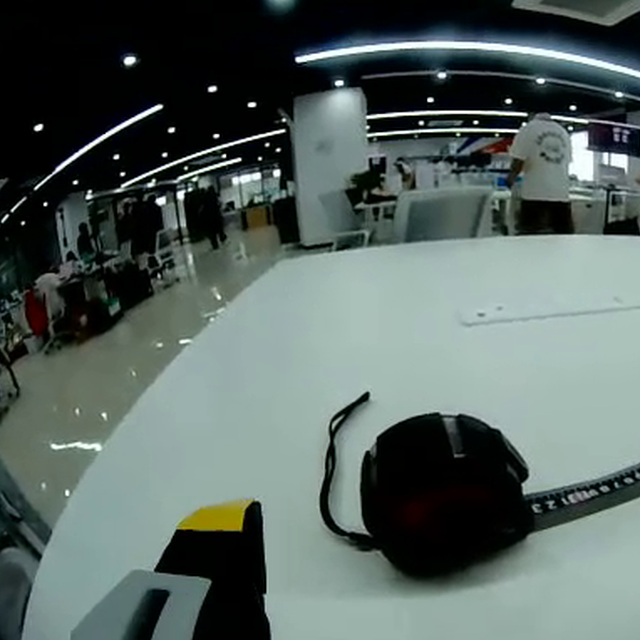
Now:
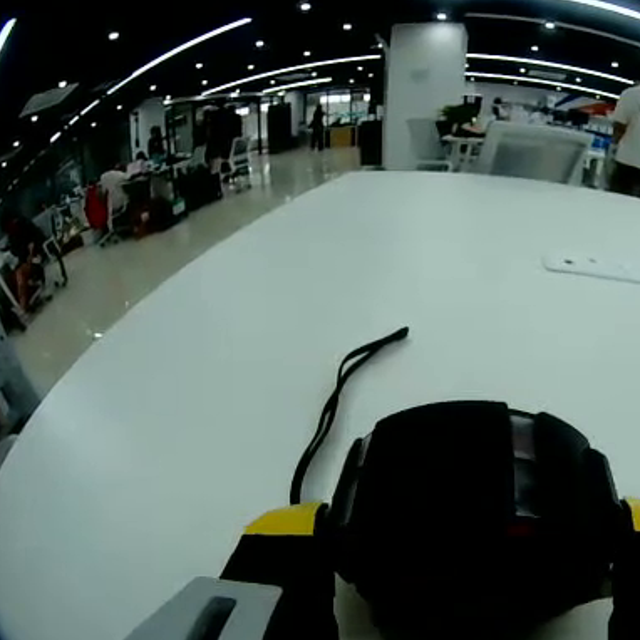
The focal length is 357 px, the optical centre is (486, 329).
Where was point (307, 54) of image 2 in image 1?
[216, 137]
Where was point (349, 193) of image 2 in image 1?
[281, 286]
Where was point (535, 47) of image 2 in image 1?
[430, 98]
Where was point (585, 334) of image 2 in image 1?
[501, 368]
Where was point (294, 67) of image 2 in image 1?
[205, 151]
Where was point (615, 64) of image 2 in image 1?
[509, 100]
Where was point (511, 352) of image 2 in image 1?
[448, 393]
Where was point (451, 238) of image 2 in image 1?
[384, 313]
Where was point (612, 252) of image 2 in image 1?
[518, 295]
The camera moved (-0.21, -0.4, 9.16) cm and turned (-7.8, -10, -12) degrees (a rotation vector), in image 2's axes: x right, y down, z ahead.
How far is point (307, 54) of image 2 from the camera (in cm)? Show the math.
Same point in image 1: (216, 137)
Lens distortion: too large to triangulate
Estimated depth ≈ 391.1 cm
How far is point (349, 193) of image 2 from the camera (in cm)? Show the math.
Same point in image 1: (281, 286)
Lens distortion: too large to triangulate
Estimated depth ≈ 60.3 cm
